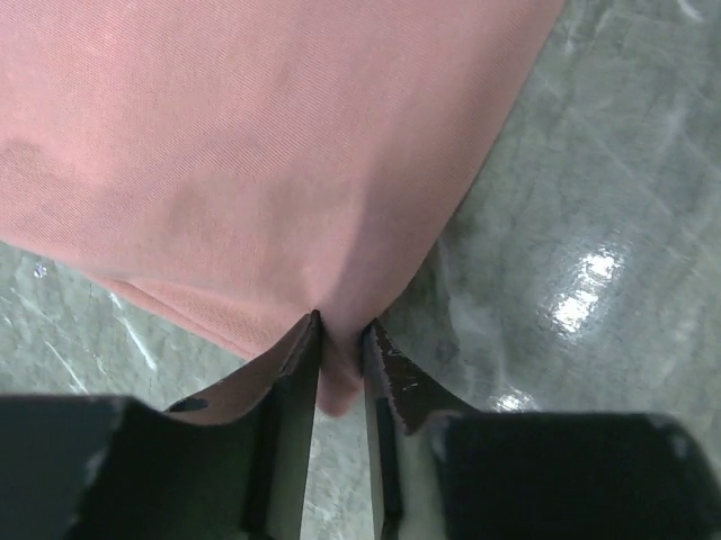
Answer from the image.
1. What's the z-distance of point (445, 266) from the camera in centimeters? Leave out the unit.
14.1
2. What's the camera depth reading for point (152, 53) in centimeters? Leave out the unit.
13.9
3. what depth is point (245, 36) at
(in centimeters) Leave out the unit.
13.1
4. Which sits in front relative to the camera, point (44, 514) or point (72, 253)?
point (44, 514)
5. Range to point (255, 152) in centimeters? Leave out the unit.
13.9
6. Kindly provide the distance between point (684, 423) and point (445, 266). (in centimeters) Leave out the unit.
8.6
